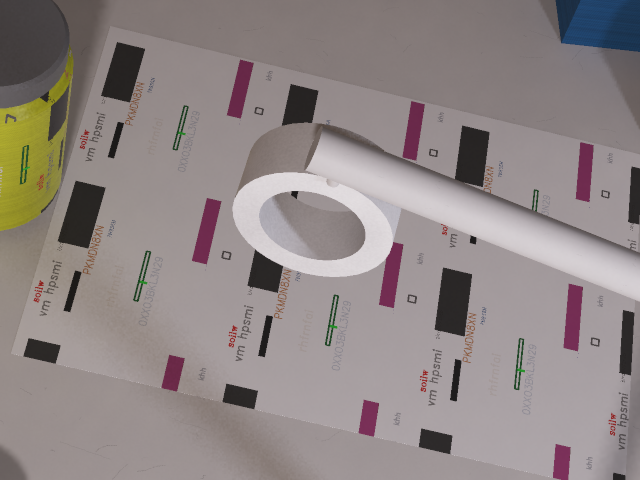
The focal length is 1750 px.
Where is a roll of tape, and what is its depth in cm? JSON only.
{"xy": [302, 224], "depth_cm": 53.0}
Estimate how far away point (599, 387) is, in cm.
86.4
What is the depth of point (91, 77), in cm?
91.4
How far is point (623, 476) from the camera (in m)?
0.837
